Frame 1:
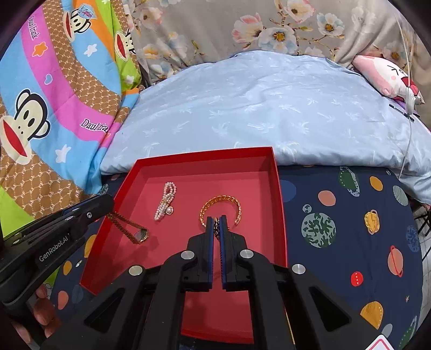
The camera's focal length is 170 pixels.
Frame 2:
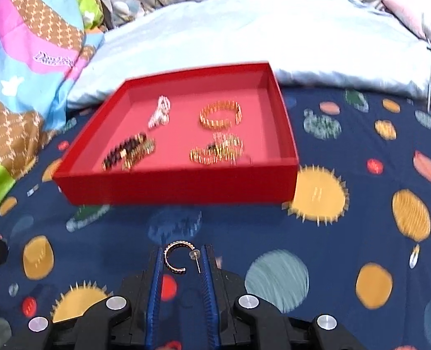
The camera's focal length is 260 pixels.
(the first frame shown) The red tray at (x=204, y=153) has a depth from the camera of 0.259 meters.
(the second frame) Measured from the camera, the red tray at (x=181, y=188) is 0.223 meters away.
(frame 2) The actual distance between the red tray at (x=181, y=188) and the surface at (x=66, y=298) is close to 0.147 meters.
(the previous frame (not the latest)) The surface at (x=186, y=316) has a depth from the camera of 0.142 meters.
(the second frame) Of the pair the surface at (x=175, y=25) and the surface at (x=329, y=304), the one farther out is the surface at (x=175, y=25).
